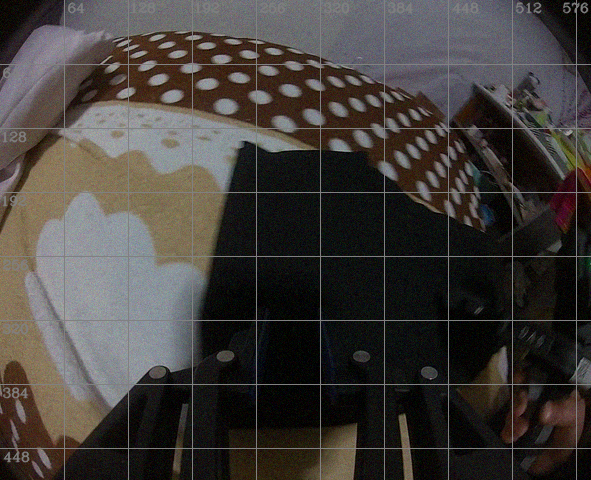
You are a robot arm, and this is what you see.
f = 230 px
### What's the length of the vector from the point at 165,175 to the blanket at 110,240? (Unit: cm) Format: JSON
{"value_cm": 6.8}

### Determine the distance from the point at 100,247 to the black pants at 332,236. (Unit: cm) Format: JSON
{"value_cm": 17.4}

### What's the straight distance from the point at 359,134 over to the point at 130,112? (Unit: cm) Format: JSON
{"value_cm": 26.5}

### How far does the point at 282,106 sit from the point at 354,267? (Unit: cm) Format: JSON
{"value_cm": 19.1}

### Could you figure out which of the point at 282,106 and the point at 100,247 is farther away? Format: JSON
{"value": "point at 282,106"}

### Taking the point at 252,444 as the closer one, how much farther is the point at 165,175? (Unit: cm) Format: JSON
{"value_cm": 5.5}

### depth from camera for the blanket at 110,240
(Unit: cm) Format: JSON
{"value_cm": 12.3}

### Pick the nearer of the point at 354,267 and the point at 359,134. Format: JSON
{"value": "point at 354,267"}

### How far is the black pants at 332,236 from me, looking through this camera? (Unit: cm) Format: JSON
{"value_cm": 16.8}

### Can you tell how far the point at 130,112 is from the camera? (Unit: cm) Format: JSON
{"value_cm": 15.8}

